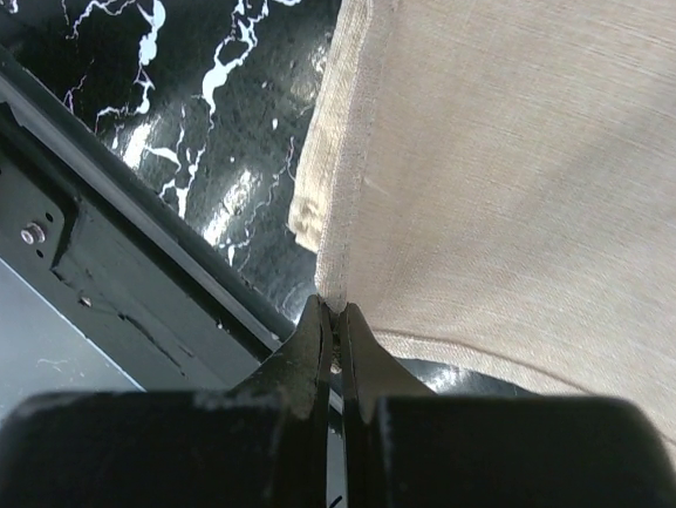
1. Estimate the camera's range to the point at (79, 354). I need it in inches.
14.1 in
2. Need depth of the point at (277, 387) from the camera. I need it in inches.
3.1 in
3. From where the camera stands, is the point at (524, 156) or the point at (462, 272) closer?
the point at (524, 156)
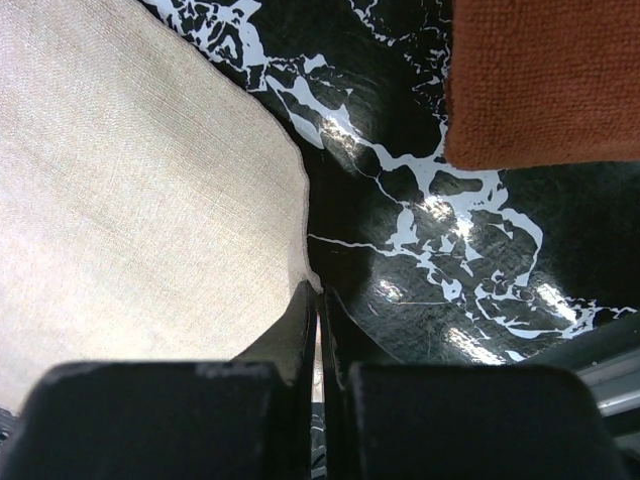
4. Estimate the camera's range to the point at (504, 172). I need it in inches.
5.2 in
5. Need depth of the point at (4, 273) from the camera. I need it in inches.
10.2 in
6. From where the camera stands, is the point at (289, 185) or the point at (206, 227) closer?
the point at (289, 185)
